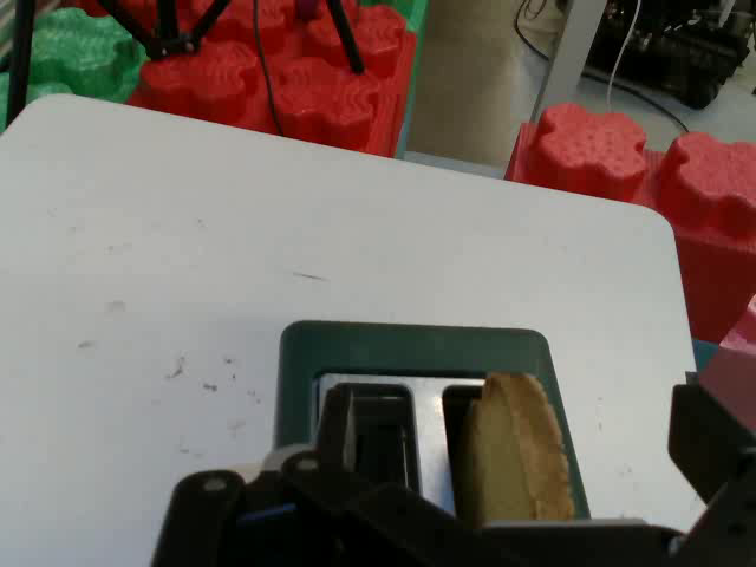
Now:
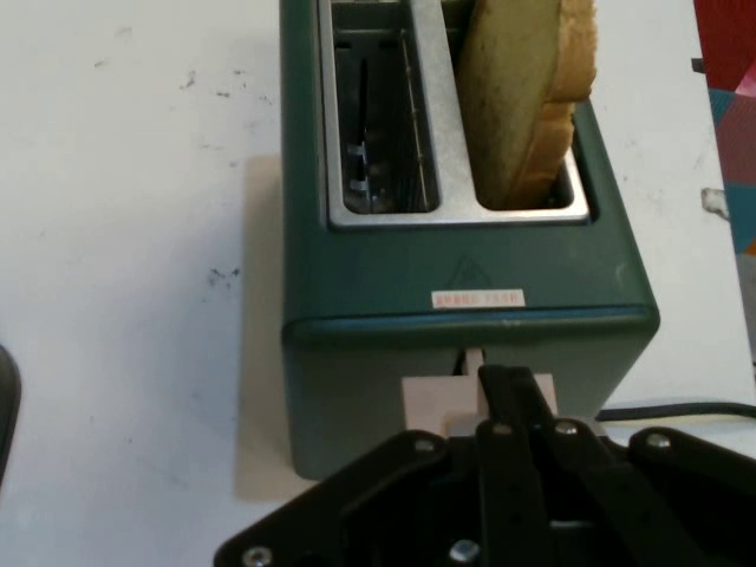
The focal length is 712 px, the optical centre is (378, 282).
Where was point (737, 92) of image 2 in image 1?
[721, 345]
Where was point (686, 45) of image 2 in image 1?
[680, 357]
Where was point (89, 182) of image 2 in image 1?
[55, 492]
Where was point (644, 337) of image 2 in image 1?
out of view
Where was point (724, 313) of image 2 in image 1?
out of view
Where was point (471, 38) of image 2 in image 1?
[475, 443]
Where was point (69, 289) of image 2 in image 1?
out of view
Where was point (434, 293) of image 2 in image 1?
out of view
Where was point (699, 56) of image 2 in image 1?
[693, 370]
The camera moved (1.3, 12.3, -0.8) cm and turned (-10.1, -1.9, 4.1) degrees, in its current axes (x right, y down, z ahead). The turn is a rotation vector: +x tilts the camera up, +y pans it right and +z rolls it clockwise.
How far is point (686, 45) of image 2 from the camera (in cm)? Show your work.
In image 1: (680, 357)
Lens distortion: small
With the camera's turn undone = (680, 357) rotated by (10.1, 1.9, -4.1) degrees = (708, 208)
Parallax in y = 208 - 45 = 163 px
Pixels from centre = 208 - 282 = -74 px
Depth = (focal length * move down - pixels from centre * move ahead) / parallax = (712 * 12.3 - (-74) * (-0.8)) / 163 = (8757.6 - 59.2) / 163 = 8698.4 / 163 = 53.4 cm
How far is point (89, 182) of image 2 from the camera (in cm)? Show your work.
In image 1: (55, 492)
Lens distortion: small
With the camera's turn undone = (55, 492) rotated by (10.1, 1.9, -4.1) degrees = (105, 379)
Parallax in y = 379 - 182 = 197 px
Pixels from centre = 379 - 282 = 97 px
Depth = (focal length * move down - pixels from centre * move ahead) / parallax = (712 * 12.3 - 97 * (-0.8)) / 197 = (8757.6 - (-77.6)) / 197 = 8835.2 / 197 = 44.8 cm
